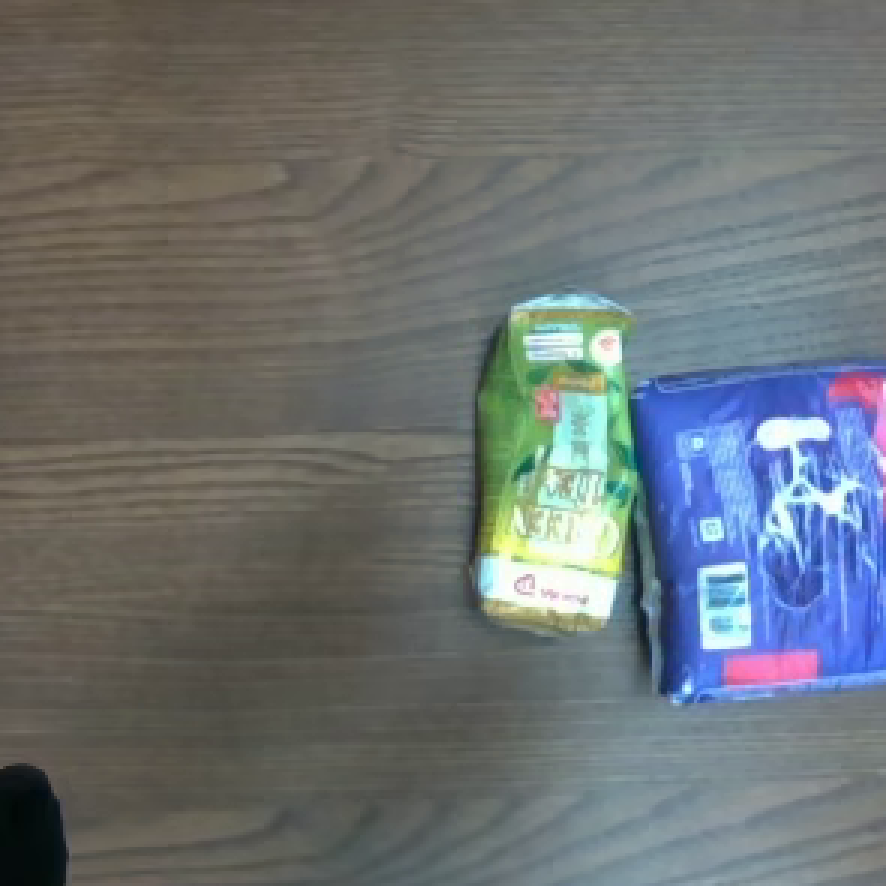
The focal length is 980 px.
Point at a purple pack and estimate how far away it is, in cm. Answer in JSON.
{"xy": [803, 596], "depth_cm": 37.7}
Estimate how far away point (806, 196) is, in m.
0.446
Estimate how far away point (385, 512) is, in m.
0.432
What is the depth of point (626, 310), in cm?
44.1
